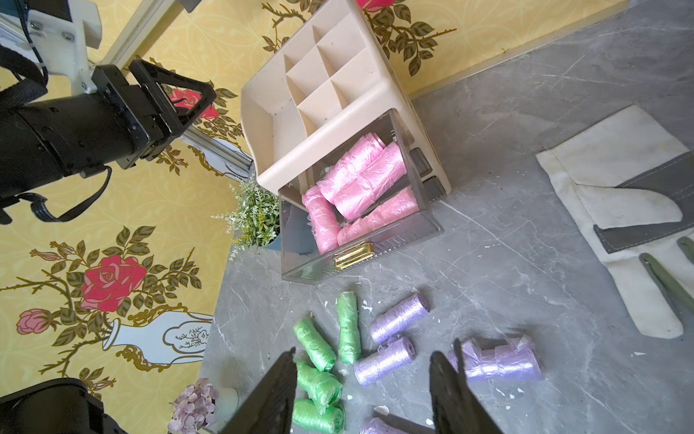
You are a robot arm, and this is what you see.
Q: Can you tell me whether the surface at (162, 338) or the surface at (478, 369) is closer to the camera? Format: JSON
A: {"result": "surface at (478, 369)"}
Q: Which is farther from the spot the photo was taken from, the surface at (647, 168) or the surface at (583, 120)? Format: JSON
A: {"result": "surface at (583, 120)"}
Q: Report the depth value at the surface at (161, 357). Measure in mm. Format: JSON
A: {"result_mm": 690}
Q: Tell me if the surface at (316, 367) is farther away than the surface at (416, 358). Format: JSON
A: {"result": true}
